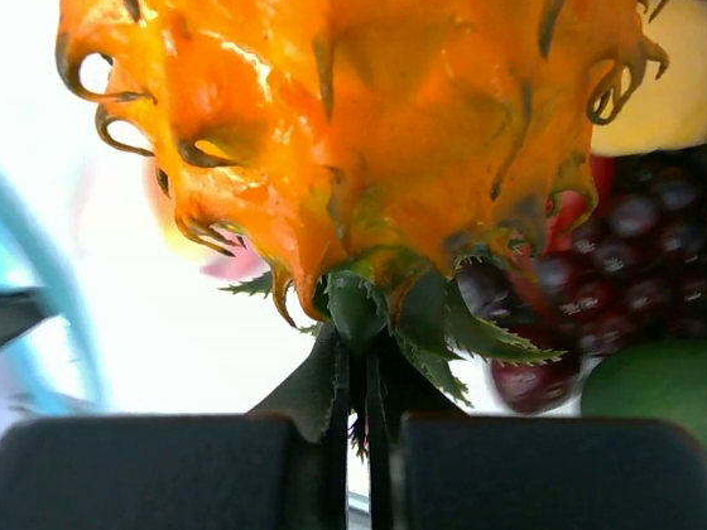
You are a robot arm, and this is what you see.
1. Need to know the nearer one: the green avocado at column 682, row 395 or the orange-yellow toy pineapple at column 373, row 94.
orange-yellow toy pineapple
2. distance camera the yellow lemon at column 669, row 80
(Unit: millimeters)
177
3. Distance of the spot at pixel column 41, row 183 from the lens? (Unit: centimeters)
59
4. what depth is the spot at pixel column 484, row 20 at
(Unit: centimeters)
8
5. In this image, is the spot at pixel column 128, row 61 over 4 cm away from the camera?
Yes.
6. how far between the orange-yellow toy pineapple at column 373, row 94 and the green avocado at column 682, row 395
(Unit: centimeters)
17
